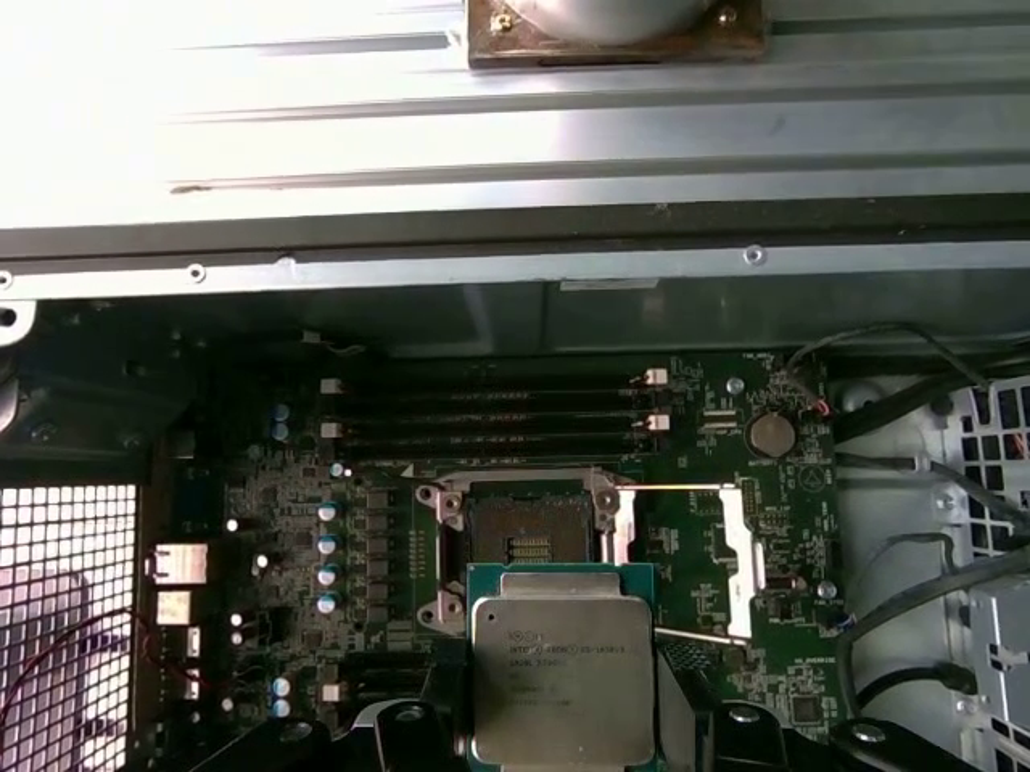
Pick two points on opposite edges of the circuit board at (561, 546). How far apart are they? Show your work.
Actual size ≈ 28.0 cm
Edges: (227, 549), (837, 544)
Size in the image = sqrt((837 - 227)^2 + (549 - 544)^2) = 610 px
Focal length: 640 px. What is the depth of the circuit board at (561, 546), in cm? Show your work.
Depth = focal length * actual size / size in the image = 640 * 28.0 / 610 = 29.4 cm
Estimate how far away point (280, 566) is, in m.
0.30
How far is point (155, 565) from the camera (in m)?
0.27
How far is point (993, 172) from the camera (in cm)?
31.7
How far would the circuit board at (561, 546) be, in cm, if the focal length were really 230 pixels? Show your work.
Depth = focal length * actual size / size in the image = 230 * 28.0 / 610 = 10.6 cm
